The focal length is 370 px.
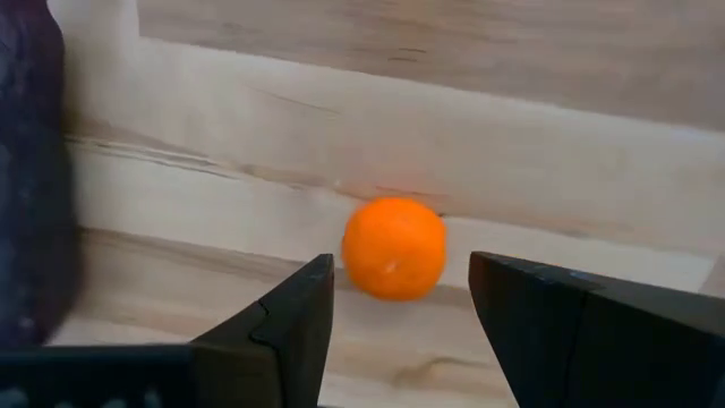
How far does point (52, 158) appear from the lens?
144mm

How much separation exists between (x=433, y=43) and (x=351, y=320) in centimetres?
13.4

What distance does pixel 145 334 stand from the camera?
0.655 feet

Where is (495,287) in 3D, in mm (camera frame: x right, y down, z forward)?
(30, 20, 87)

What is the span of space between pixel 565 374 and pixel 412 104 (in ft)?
0.359

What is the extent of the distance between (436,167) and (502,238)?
46 mm

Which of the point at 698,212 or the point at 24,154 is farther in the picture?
the point at 698,212

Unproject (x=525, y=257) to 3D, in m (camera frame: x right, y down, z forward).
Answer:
(0.072, 0.025, 0.170)

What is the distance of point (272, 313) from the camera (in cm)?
6.8

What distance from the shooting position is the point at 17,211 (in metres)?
0.138

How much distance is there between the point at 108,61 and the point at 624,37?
0.199 metres

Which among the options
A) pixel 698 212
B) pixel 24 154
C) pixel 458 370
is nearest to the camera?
pixel 24 154

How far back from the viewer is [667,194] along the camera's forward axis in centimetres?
15.5

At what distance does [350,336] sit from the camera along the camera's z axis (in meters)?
0.192

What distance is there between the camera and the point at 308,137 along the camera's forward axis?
0.154 m

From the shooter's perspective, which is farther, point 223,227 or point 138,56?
point 223,227

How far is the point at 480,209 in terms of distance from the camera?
0.532 ft

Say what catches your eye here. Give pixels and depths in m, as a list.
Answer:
- orange fruit (394, 246): 0.146 m
